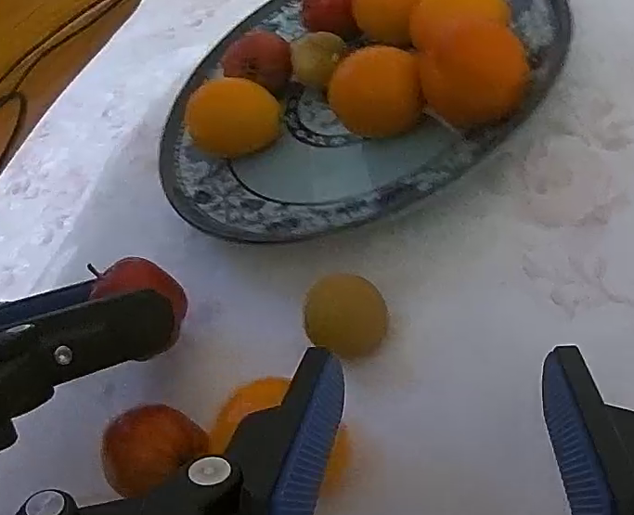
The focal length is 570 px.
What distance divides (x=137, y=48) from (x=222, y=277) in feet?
0.806

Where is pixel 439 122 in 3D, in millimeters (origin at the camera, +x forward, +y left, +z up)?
(191, -42, 46)

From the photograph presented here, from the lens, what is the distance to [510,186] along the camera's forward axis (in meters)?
0.171

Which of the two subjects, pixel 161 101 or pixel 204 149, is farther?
pixel 161 101

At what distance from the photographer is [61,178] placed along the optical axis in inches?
12.42

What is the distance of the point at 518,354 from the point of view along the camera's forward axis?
14.2cm

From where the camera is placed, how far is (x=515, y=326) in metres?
0.146

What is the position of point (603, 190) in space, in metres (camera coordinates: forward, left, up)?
(0.154, -0.085, 0.019)

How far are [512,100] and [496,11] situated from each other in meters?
0.044

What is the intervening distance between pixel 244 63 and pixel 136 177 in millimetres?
84

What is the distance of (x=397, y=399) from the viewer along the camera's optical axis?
15.1 centimetres

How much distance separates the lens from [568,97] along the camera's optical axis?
18.0 centimetres

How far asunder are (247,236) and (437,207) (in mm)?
62

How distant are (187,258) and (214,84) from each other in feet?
0.223

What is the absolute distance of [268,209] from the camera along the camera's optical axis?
20.4 centimetres

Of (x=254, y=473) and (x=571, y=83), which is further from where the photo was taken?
(x=571, y=83)

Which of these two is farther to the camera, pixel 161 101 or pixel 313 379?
pixel 161 101

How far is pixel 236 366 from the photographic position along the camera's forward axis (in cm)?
18.3

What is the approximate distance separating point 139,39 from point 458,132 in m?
0.296

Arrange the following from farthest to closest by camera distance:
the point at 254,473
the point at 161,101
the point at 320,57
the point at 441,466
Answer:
the point at 161,101, the point at 320,57, the point at 441,466, the point at 254,473

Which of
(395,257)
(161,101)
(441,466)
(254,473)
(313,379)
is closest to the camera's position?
(254,473)

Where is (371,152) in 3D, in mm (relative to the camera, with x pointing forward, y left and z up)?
(200, -19, 37)

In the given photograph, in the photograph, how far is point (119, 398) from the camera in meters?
0.200
